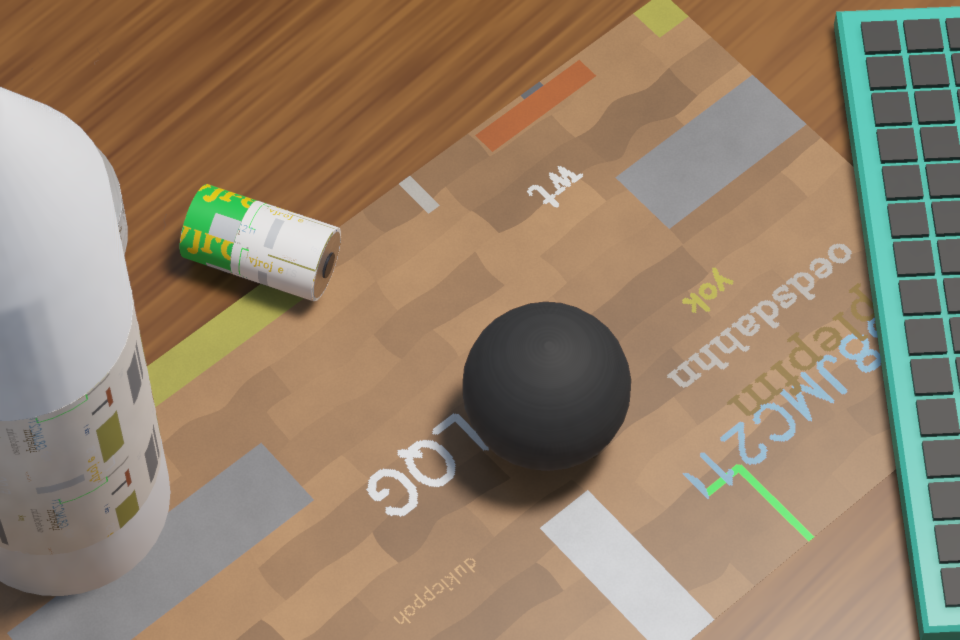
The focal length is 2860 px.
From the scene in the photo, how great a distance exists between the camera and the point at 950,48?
4.158 ft

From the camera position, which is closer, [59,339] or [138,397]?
[59,339]

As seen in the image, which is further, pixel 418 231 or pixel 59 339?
pixel 418 231

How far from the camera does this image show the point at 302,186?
1.25 metres

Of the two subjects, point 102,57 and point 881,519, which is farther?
point 102,57

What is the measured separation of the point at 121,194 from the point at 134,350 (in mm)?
209

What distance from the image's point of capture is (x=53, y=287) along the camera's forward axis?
37.60 inches

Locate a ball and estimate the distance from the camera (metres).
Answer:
(546, 386), 1.128 metres

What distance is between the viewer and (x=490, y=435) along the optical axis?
3.760 ft

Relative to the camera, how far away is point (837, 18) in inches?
50.38

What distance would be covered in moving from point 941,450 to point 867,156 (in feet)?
0.48

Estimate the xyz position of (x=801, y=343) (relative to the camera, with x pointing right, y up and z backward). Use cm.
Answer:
(13.6, -1.0, -121.2)

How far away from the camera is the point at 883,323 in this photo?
3.946 feet

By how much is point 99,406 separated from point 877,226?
0.37 m

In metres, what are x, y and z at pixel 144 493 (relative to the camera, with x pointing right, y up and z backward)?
(-0.132, -0.068, -1.125)

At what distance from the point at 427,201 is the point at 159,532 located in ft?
0.63

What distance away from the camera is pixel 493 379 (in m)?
1.14

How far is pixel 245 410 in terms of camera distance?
47.05 inches
